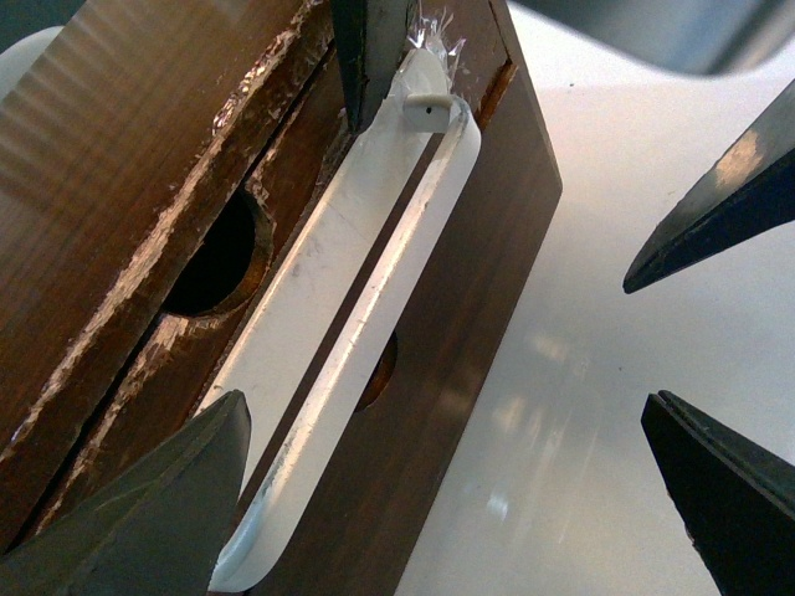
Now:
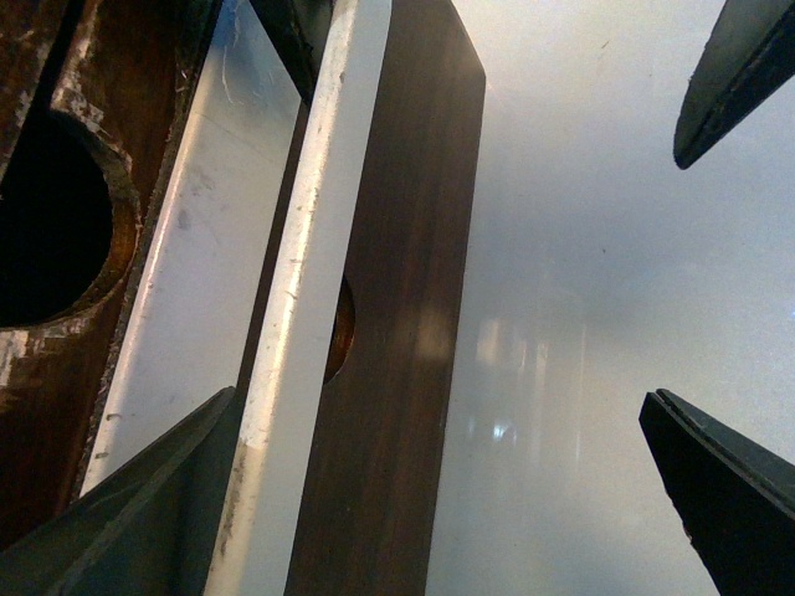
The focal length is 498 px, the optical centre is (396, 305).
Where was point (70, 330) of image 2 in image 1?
[210, 325]
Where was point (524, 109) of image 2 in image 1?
[588, 227]
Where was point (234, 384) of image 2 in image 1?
[295, 389]
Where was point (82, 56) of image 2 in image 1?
[268, 159]
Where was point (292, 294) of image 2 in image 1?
[352, 343]
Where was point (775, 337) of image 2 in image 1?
hidden
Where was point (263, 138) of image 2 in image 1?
[363, 225]
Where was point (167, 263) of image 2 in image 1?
[278, 297]
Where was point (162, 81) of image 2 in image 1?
[309, 177]
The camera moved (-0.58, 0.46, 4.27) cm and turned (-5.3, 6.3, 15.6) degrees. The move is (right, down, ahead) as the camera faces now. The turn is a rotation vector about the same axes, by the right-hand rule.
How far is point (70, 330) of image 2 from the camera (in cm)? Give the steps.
Same point in image 1: (210, 325)
Lens distortion: small
With the camera's turn undone = (210, 325) rotated by (5.3, -6.3, -15.6) degrees = (153, 338)
Shift in x = 153 − 70 = 83 px
Pixels from centre = 153 − 396 = -243 px
Depth = (focal length × move right − pixels from centre × move ahead) / shift = (498 × (-0.58) − (-243) × 4.27) / 83 = (-288.84 − (-1037.61)) / 83 = 748.77 / 83 = 9.0 cm
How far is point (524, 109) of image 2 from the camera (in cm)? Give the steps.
Same point in image 1: (588, 227)
Lens distortion: small
With the camera's turn undone = (588, 227) rotated by (5.3, -6.3, -15.6) degrees = (498, 141)
Shift in y = 141 − 109 = 32 px
Pixels from centre = 141 − 305 = -164 px
Depth = (focal length × move down − pixels from centre × move ahead) / shift = (498 × 0.46 − (-164) × 4.27) / 32 = (229.08 − (-700.28)) / 32 = 929.36 / 32 = 29.0 cm
